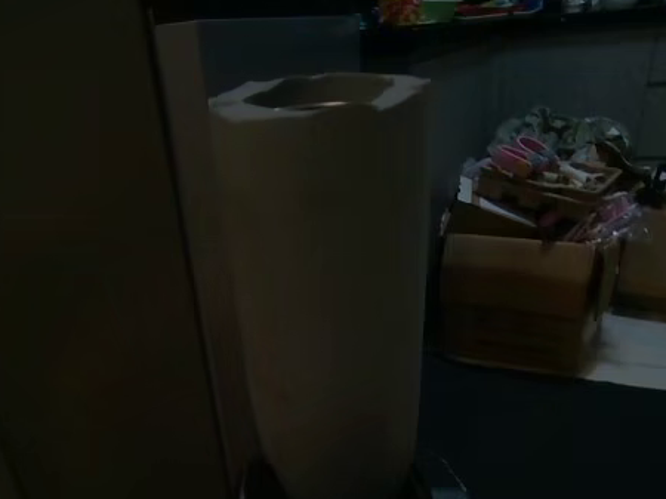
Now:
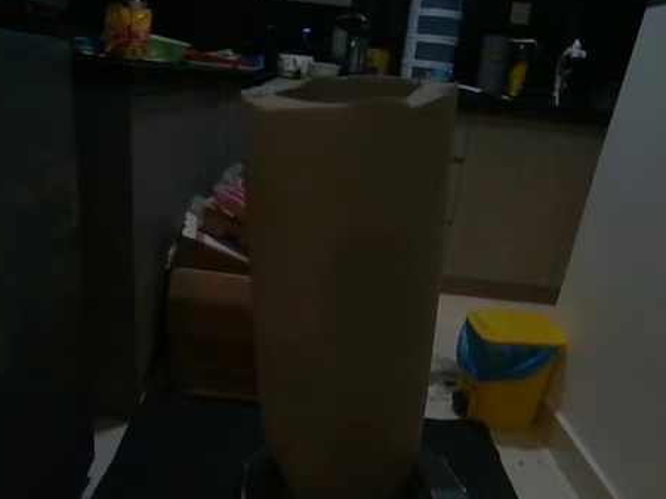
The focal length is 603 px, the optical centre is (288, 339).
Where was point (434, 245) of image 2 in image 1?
on the gripper
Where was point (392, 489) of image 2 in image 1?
on the gripper
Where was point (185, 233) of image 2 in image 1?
[460, 197]
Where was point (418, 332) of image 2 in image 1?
on the gripper
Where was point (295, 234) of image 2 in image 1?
on the gripper
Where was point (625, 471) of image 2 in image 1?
out of view
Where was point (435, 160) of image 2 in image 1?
on the gripper
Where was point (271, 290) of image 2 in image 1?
on the gripper
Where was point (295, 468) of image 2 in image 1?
on the gripper
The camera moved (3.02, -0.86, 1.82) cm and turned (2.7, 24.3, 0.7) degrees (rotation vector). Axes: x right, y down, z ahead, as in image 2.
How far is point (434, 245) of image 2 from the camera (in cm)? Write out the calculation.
Match in image 1: it moves with the camera, so can't triangulate
Depth by eye: about 7.1 cm
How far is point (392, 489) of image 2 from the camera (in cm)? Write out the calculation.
Match in image 1: it moves with the camera, so can't triangulate
Depth by eye: about 8.5 cm
